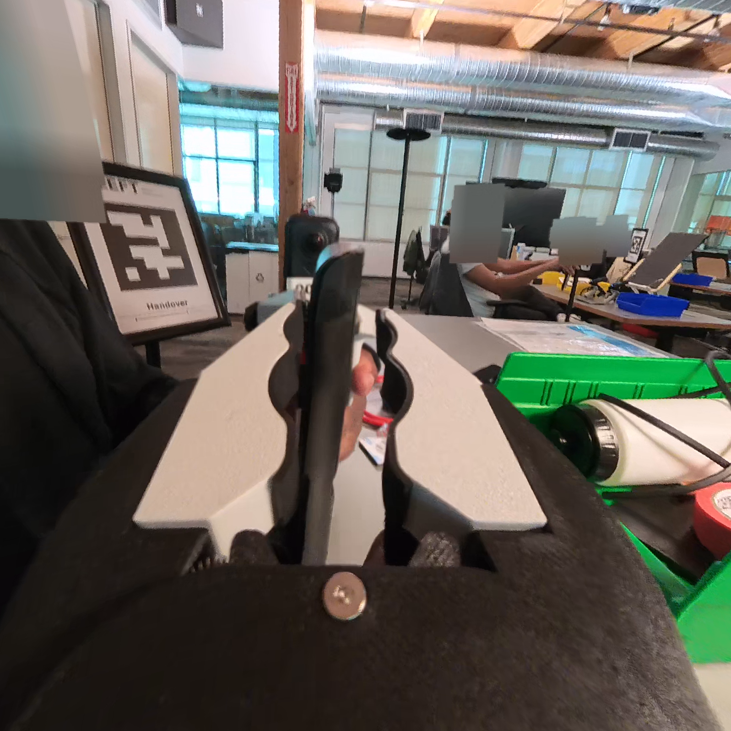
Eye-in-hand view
Input: What's farther from the viewpoint: the white bottle @ (x=671, y=461) or the remote @ (x=329, y=378)?
Output: The white bottle
Input: What's farther from the viewpoint: the surface at (x=391, y=616) or the surface at (x=254, y=315)?
Output: The surface at (x=254, y=315)
Input: What's farther from the viewpoint: the surface at (x=30, y=720) or the surface at (x=418, y=57)?
Output: The surface at (x=418, y=57)
Input: What's farther from the viewpoint: the surface at (x=513, y=70) or the surface at (x=183, y=357)?
Output: The surface at (x=513, y=70)
Input: Work out how far the surface at (x=530, y=518) is from the camera's viewpoint.
Output: Approximately 2.7 inches
